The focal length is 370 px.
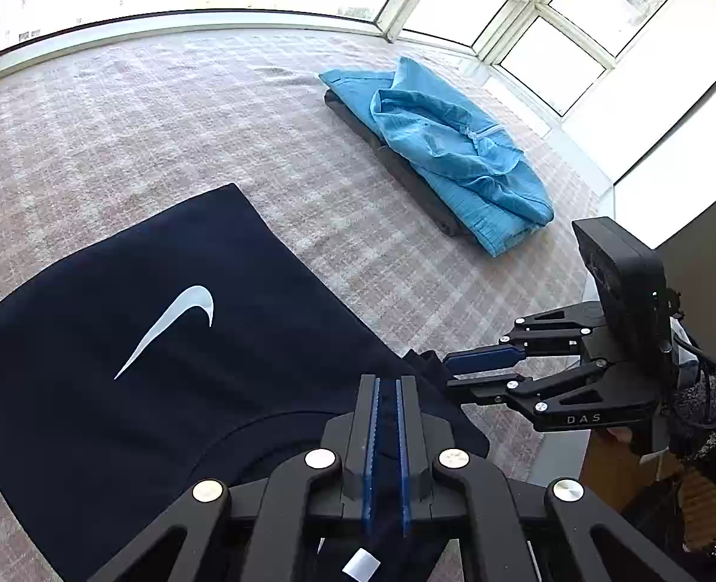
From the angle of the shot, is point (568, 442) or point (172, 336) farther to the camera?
point (568, 442)

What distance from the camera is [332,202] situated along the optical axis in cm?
33.2

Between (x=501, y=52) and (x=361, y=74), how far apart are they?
40.31 inches

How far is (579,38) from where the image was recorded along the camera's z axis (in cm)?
85.9

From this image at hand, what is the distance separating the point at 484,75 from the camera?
3.162 feet

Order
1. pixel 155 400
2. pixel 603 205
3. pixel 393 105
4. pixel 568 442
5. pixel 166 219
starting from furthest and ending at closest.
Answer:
pixel 603 205 → pixel 393 105 → pixel 568 442 → pixel 166 219 → pixel 155 400

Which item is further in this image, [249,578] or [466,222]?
[466,222]

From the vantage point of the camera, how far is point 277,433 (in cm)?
17.8

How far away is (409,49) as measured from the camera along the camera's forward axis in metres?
0.758

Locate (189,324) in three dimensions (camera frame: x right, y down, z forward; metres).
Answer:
(-0.095, 0.018, 0.190)

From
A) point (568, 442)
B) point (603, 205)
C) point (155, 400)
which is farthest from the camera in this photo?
point (603, 205)

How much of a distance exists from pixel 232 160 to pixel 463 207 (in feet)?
0.757

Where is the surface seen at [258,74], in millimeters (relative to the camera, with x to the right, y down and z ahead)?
(-135, -278, 404)

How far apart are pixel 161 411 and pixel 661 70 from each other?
1436 mm

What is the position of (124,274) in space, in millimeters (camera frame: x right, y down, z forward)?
(-135, -9, 181)

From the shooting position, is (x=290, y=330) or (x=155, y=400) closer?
(x=155, y=400)

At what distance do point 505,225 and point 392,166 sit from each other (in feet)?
0.454

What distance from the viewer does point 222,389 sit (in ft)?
0.596

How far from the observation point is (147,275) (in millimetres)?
189

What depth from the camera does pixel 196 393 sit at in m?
0.174

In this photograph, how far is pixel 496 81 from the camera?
3.246ft

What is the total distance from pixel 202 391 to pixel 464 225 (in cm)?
30.8

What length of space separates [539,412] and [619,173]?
4.183 feet
